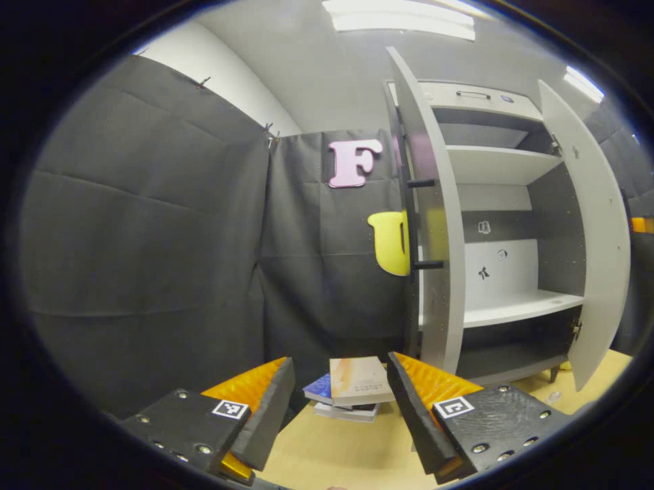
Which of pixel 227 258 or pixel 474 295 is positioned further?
pixel 227 258

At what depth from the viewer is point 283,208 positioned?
3.658ft

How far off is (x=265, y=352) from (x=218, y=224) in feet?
2.554

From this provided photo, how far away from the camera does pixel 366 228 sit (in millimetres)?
997

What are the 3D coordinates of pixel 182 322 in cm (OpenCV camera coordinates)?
(-54.1, 32.0, 63.0)

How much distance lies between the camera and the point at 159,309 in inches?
21.88

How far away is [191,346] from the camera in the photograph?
0.632 meters

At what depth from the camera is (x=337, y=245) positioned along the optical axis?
1.015 m

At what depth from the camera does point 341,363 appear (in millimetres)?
661

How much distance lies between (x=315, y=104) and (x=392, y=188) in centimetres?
252.3

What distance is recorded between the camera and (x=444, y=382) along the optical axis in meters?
0.089

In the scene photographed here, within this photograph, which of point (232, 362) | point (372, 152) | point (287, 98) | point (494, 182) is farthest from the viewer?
point (287, 98)

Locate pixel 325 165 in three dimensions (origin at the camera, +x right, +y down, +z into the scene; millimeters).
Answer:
(-13, -498, 1121)

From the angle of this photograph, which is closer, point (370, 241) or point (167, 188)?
point (167, 188)

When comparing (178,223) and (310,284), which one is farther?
(310,284)

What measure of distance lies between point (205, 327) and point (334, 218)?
810mm

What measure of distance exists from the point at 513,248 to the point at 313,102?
3105mm

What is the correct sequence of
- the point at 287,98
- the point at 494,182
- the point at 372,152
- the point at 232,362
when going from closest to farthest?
the point at 494,182
the point at 232,362
the point at 372,152
the point at 287,98

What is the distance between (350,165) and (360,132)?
29.0 cm

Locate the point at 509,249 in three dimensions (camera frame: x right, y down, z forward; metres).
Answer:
(0.672, 0.015, 0.599)

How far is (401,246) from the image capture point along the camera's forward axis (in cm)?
90.3

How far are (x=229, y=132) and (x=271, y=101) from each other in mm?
1895

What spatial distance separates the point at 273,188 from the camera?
1155 mm
